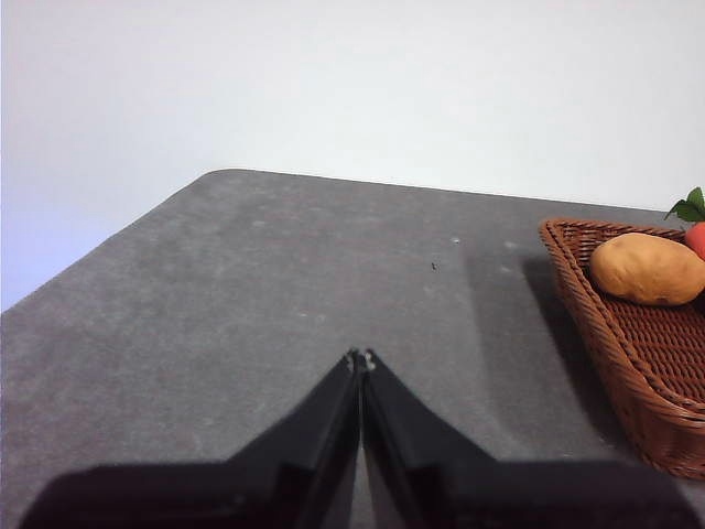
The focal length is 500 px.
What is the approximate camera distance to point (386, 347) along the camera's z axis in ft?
1.273

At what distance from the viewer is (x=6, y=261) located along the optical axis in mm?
864

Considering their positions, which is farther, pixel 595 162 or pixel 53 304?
pixel 595 162

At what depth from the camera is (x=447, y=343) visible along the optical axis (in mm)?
399

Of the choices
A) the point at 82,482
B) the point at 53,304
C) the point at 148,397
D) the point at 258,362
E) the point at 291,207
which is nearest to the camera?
the point at 82,482

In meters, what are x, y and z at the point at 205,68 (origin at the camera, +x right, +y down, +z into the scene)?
(-0.219, -0.277, 0.708)

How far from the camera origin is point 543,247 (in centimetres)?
58.9

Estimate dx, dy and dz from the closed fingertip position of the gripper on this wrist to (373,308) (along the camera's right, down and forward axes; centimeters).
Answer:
(1.2, 1.1, 30.7)

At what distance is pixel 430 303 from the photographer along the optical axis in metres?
0.453

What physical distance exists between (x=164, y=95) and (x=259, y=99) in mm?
139

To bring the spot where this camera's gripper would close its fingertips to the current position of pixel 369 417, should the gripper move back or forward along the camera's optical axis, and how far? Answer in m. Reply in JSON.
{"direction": "back", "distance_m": 0.026}

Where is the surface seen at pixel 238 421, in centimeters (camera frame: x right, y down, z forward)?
(-7.5, 9.6, 30.8)

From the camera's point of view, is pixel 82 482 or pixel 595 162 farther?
pixel 595 162

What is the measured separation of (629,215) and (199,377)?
0.635 metres

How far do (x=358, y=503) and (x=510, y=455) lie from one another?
3.87 inches

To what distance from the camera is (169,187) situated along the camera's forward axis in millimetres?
787

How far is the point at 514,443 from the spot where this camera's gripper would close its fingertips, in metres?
0.218

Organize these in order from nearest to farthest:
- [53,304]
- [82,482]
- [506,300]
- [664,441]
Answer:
[82,482], [664,441], [53,304], [506,300]

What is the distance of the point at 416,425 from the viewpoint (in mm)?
90

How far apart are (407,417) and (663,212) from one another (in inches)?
31.07

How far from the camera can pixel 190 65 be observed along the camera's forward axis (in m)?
0.708

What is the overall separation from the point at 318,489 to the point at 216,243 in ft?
1.587

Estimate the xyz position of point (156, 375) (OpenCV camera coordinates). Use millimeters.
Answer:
(-138, 74, 340)

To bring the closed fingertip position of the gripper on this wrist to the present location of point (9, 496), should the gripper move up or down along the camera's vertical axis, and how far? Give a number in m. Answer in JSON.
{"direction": "down", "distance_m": 0.090}

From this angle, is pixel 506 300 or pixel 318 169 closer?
pixel 506 300

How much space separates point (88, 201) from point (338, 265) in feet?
1.707

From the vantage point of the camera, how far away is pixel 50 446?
28.0 centimetres
